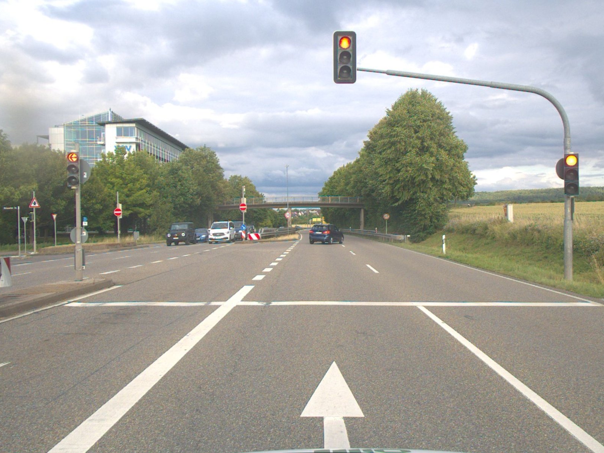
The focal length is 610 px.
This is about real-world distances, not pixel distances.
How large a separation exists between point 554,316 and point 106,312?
7.65 metres

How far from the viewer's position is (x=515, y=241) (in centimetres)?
3156

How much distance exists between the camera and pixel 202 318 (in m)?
9.87

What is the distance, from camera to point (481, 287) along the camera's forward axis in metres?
14.7

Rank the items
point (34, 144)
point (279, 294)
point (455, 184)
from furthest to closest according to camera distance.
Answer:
1. point (34, 144)
2. point (455, 184)
3. point (279, 294)

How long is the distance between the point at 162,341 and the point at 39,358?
4.82 feet

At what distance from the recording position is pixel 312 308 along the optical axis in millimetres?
11024

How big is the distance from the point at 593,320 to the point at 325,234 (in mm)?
37759

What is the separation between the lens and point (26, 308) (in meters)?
11.0

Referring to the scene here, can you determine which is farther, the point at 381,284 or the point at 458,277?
the point at 458,277

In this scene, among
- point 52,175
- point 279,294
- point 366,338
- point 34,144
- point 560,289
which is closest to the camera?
point 366,338

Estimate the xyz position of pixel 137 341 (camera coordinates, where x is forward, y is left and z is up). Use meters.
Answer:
(8.25, 2.18, -1.47)

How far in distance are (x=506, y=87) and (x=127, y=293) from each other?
11.4 meters

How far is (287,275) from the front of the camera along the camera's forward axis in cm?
1863

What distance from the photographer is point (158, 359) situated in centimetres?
690

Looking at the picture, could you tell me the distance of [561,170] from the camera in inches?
673

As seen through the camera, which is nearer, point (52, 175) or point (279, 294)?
point (279, 294)

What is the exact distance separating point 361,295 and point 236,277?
230 inches

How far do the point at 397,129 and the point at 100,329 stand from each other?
47035 millimetres

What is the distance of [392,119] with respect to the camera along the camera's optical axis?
54.8 meters

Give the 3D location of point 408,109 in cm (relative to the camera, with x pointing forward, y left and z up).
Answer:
(5584, -985, 1030)

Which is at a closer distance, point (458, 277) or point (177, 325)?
point (177, 325)

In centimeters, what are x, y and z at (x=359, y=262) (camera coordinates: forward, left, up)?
(2464, -236, -141)
